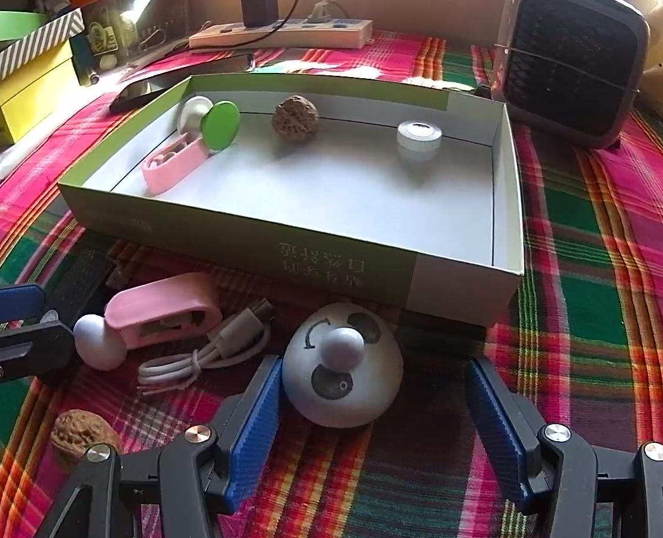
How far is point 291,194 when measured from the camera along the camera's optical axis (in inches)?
7.62

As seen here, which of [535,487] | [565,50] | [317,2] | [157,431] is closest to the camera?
[535,487]

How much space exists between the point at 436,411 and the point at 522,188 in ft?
0.498

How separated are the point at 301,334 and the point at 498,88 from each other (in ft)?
0.821

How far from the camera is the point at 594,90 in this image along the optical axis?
18.7 centimetres

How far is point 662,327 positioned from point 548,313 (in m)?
0.075

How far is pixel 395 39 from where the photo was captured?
417mm

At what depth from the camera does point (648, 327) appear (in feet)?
0.417

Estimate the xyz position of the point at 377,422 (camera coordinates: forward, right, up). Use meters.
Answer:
(0.117, 0.015, -0.054)

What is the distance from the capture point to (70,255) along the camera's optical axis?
178mm

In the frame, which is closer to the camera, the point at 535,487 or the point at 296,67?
the point at 535,487

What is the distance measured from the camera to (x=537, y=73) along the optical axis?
8.19 inches

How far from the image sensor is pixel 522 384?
12.0cm

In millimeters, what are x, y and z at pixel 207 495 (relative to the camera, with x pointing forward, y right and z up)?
(64, -29, -49)

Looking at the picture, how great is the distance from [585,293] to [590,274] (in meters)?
0.014

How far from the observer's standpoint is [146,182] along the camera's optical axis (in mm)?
198

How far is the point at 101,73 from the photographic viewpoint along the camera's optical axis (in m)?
0.450

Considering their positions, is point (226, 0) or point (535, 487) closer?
point (535, 487)

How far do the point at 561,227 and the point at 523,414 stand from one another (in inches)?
5.51

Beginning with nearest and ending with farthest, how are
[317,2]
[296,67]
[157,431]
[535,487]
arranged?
[535,487] → [157,431] → [296,67] → [317,2]

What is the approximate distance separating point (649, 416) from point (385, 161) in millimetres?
199

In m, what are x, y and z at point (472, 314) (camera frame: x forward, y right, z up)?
(0.131, 0.054, -0.018)
